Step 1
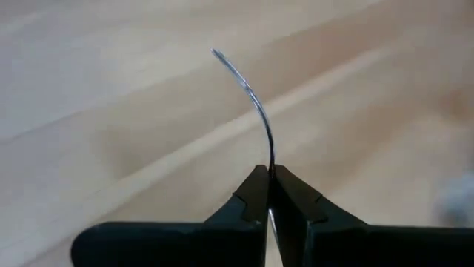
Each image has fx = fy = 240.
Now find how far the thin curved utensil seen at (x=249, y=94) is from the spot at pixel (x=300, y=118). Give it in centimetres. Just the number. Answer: 5.1
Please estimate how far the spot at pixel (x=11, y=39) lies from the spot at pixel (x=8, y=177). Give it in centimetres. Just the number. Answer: 7.9
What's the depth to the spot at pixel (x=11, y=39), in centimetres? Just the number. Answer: 13.7
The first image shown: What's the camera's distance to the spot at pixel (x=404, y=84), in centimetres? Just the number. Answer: 27.1
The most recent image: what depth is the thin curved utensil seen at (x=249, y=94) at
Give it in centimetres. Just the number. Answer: 18.5
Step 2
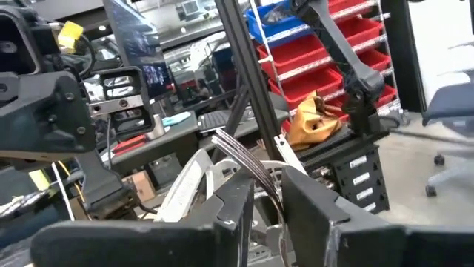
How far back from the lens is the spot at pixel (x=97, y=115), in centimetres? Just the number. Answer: 18.7
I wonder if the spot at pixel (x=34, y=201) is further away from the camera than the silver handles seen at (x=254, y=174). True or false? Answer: True.
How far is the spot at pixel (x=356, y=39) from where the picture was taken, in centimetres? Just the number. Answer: 215.1
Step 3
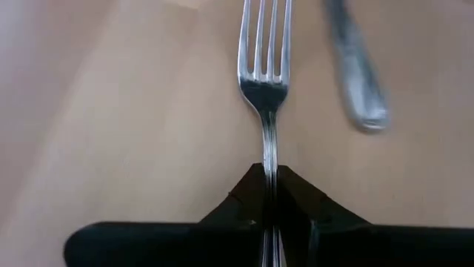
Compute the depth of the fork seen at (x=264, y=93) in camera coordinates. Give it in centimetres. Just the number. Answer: 11.9
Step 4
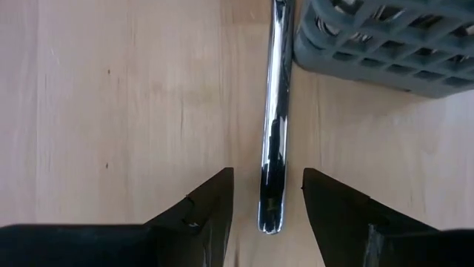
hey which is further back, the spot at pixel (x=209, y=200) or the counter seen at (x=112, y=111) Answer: counter seen at (x=112, y=111)
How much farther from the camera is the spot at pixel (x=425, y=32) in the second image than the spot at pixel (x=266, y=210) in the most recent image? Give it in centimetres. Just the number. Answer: 200.3
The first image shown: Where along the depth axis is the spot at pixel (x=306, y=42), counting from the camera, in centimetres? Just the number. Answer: 22.6
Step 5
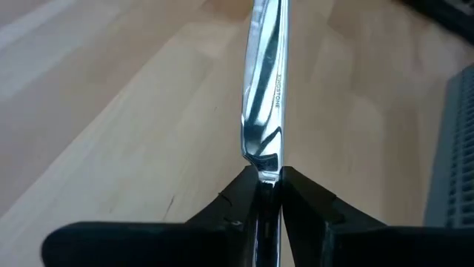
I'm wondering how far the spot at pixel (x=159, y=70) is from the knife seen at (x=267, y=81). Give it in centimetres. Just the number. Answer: 12.4
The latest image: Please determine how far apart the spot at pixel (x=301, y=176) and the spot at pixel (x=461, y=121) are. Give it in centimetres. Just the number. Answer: 29.1
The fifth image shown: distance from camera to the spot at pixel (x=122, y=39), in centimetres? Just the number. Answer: 20.2
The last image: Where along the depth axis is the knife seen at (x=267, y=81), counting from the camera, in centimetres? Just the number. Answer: 10.9
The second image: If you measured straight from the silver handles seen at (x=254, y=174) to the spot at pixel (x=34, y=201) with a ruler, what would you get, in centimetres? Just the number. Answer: 195.4
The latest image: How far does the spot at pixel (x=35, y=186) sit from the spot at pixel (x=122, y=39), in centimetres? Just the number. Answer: 13.0
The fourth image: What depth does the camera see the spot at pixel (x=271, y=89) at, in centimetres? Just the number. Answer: 11.4
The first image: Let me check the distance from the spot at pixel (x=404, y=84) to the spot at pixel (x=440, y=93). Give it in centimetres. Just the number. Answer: 6.7
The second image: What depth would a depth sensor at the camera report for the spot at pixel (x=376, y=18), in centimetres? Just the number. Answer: 222.0
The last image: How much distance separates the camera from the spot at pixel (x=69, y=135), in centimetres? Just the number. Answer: 15.3
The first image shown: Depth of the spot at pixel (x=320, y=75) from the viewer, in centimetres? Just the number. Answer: 22.4
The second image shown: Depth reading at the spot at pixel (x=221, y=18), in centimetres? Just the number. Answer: 44.2
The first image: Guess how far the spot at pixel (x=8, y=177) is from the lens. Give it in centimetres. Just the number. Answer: 12.4
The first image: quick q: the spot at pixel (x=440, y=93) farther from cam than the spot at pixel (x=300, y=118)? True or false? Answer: True.
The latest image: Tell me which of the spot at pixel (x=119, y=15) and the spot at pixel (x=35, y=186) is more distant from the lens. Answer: spot at pixel (x=119, y=15)
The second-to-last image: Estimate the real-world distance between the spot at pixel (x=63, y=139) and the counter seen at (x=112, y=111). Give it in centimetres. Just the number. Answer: 2.8
